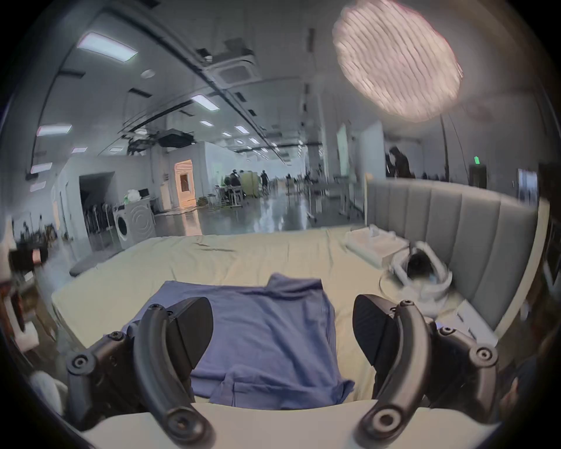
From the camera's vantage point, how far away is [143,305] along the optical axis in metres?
0.434

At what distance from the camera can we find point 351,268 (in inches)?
25.72

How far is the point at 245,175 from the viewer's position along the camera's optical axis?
6.998 m

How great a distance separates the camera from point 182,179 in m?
6.971

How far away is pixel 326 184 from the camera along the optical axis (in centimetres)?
326.5

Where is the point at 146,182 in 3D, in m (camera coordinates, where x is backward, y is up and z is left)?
(-6.020, 2.006, 6.326)

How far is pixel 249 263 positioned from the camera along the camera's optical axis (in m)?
0.778

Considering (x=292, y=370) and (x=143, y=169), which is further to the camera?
(x=143, y=169)

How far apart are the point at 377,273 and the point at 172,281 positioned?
87.1 centimetres

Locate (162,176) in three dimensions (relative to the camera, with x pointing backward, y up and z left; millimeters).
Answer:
(-6312, 2281, 5546)

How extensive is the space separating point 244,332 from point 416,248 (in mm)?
648

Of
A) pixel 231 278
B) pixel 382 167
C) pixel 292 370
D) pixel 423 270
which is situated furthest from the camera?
pixel 382 167

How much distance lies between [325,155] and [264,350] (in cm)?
640.6

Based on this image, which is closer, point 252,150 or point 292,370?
point 292,370

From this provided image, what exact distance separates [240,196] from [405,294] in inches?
252.34

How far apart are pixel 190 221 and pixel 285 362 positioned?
16.027 ft

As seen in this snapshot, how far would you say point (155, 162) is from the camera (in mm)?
5969

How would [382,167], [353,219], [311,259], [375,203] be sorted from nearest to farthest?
[311,259]
[375,203]
[382,167]
[353,219]

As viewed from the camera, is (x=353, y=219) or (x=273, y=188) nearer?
(x=353, y=219)

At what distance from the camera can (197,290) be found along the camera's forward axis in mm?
559

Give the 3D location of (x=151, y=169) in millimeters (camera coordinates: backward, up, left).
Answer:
(-6025, 2609, 6071)

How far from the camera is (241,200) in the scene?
6.428m

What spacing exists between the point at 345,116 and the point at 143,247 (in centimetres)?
692.7
